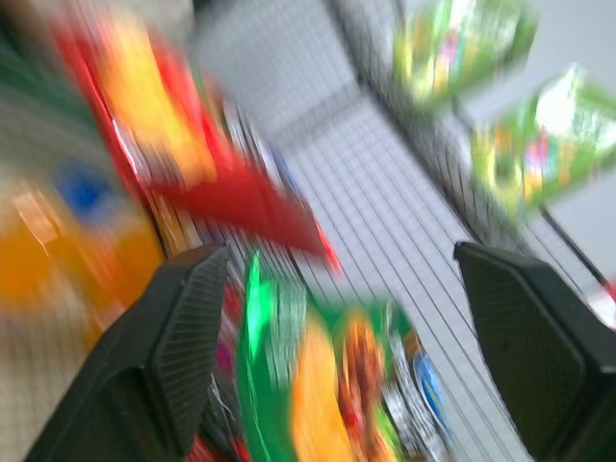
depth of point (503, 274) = 7.9 cm
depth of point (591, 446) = 6.1 cm
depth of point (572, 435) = 6.2 cm
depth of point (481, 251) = 9.0 cm
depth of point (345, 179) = 73.1 cm
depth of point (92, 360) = 6.0 cm
